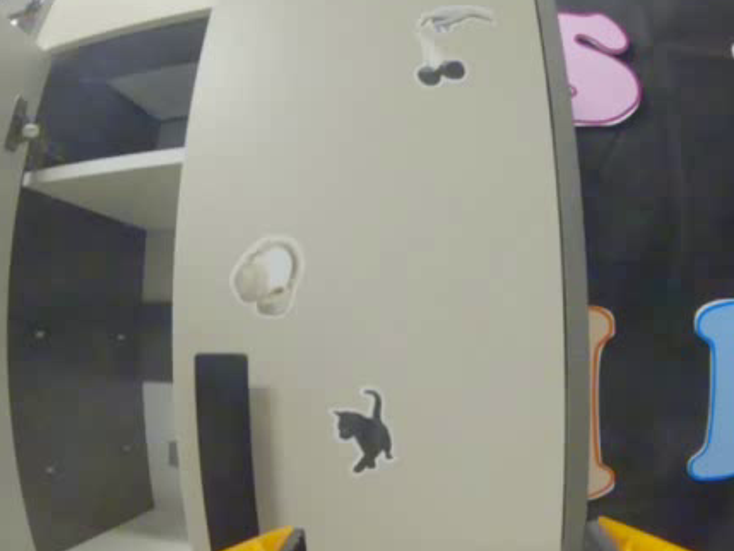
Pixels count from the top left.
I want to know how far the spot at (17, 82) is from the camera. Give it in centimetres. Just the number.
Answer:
46.1
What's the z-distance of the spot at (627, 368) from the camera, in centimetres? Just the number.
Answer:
71.7
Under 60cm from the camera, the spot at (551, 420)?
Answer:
yep
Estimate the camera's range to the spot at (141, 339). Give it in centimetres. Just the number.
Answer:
71.5
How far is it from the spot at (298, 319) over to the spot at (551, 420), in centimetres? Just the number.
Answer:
18.7
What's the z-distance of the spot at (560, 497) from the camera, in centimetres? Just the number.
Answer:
33.4
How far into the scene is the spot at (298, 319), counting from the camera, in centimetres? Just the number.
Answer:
36.3
